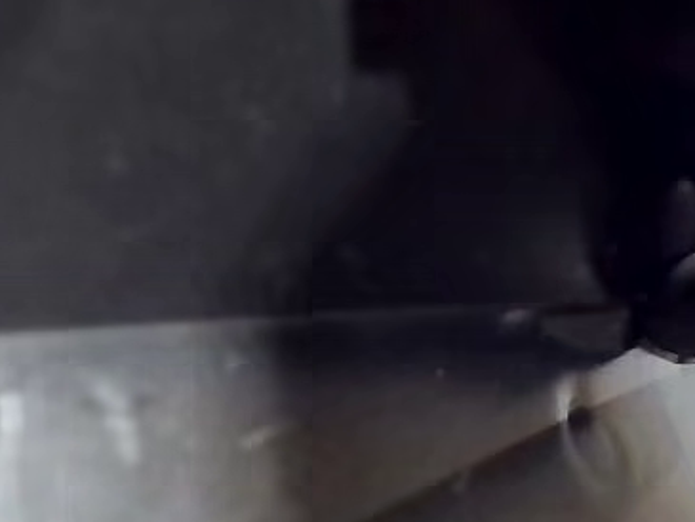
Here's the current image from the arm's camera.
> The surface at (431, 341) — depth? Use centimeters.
9.7 cm
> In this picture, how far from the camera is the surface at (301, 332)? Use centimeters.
9.9 cm
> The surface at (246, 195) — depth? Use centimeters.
7.4 cm
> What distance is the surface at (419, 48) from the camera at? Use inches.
2.7 in
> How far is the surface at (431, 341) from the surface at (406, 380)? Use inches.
0.3 in
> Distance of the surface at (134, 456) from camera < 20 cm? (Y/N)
Y
